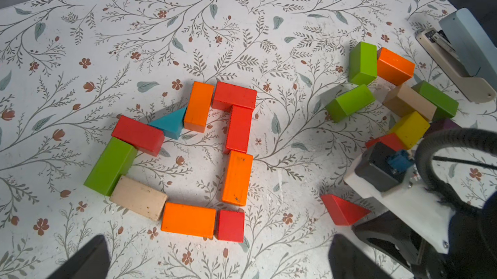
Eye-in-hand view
* **the red block at x=140, y=135 actual length:** 6.2 cm
* **the red block at x=140, y=135 to the light-blue block at x=169, y=124 straight line:** 3.8 cm
* **the light-blue block at x=169, y=124 range from camera:** 29.4 cm
